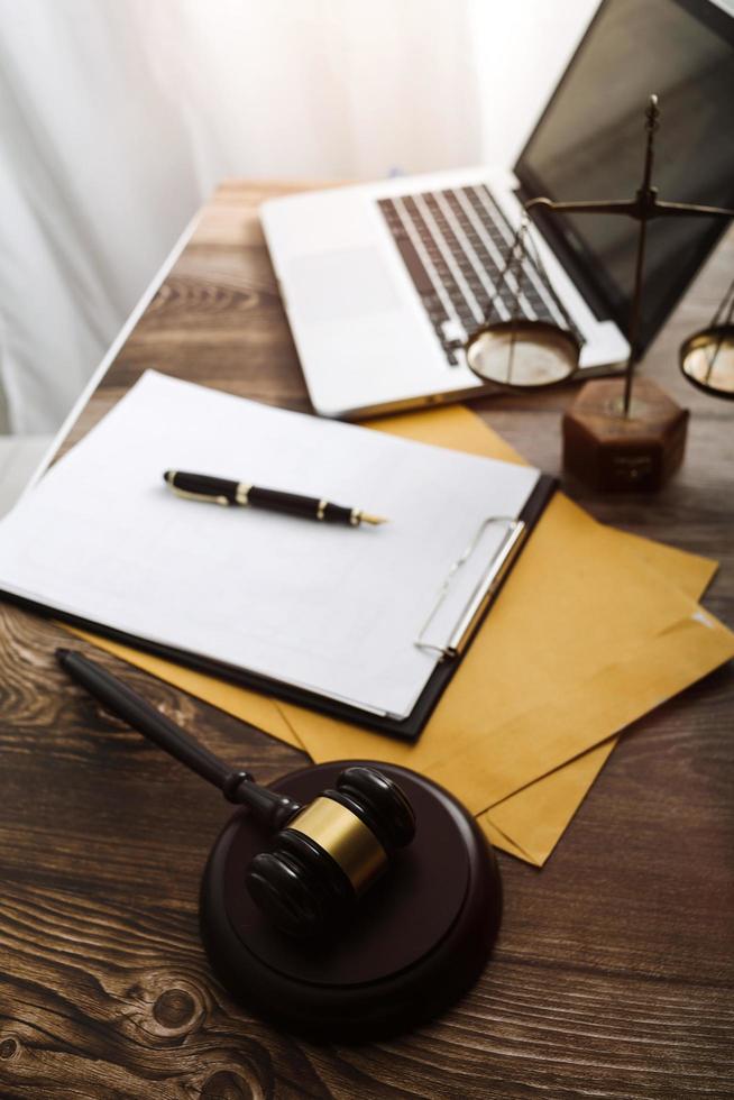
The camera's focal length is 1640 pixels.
Input: What's the range from the camera to the laptop keyboard at (465, 263)? Answer in mm. Roughly is fine. Just the number.
Output: 1367
Input: Quick check: how far is the metal clipboard clip at (480, 586) from the scale pan at (523, 354)? Answer in mm. Roughly is fine. Just the number.
Output: 168
Input: Compare the depth of the yellow envelope at (575, 779) and the scale pan at (523, 354); which is closer to the camera?
Output: yellow envelope
Input: Can you estimate how wide the sound block at (379, 933) actually is? Answer in mm. Roughly is fine. Just the number.
Output: 148
Input: Estimate the distance that separates the black and gold pen at (264, 500) and the sound block at (379, 933). Answer in mm. Roughly is fine. Just the number.
Output: 364
Input: Which has more distance from the camera: the sound block at (379, 933) or the black and gold pen at (264, 500)?
Output: black and gold pen
Input: Edge to edge, how wide is the black and gold pen at (264, 500)? Answer in mm. Roughly is fine. Just the number.
Output: 11
